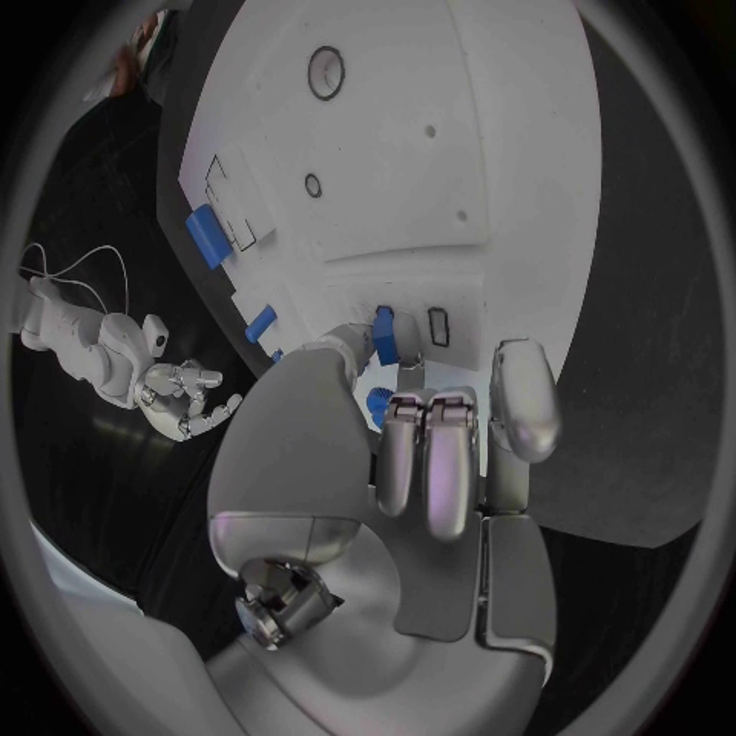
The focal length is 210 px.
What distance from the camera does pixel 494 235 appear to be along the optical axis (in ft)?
0.254

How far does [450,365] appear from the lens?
0.478ft

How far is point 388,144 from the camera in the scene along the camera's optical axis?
0.225ft

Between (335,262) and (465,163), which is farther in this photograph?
(335,262)

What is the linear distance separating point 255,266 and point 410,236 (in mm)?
164

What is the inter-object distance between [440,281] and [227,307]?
1.101 feet

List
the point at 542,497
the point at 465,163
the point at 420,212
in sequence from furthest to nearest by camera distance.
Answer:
the point at 542,497 > the point at 420,212 > the point at 465,163

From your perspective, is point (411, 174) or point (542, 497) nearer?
point (411, 174)

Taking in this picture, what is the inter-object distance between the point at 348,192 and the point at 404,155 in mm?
33

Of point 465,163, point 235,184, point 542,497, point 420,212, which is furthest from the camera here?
point 542,497

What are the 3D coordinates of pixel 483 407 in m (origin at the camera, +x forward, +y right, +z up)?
(0.152, 0.089, -0.024)

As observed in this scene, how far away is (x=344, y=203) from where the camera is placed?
0.317 feet

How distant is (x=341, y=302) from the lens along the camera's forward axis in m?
0.152

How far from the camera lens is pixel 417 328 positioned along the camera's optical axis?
130mm

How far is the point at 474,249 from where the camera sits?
8.7 centimetres

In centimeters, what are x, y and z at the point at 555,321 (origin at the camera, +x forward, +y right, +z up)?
(8.3, 9.5, 2.0)

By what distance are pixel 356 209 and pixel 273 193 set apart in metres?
0.071

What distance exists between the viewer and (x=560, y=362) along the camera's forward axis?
94mm

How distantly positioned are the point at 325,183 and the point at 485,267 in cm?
8.9

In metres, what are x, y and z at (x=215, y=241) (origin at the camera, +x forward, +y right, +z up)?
(0.150, -0.147, 0.097)

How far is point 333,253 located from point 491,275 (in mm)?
92

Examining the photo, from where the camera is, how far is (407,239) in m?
0.095
